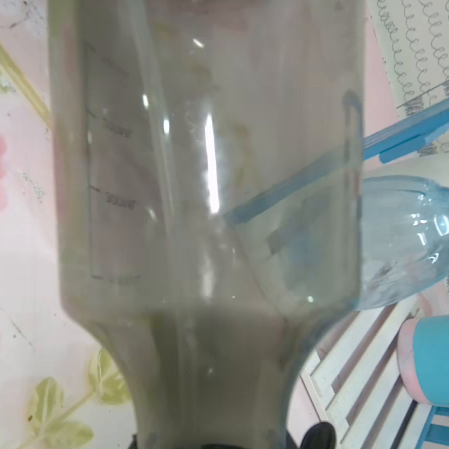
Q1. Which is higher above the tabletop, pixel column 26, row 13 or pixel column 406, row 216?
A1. Pixel column 406, row 216.

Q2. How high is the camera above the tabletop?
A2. 20.5 cm.

